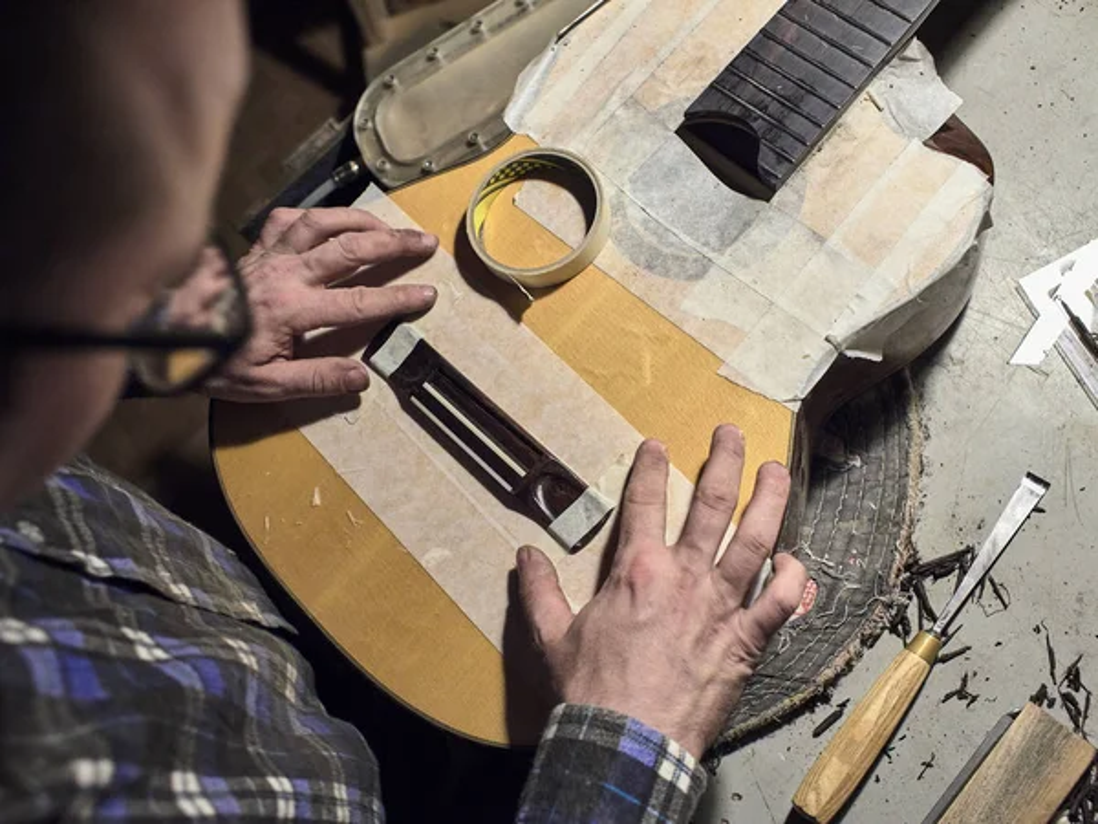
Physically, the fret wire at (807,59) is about 6.3cm in length.
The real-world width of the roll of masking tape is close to 8.4cm.
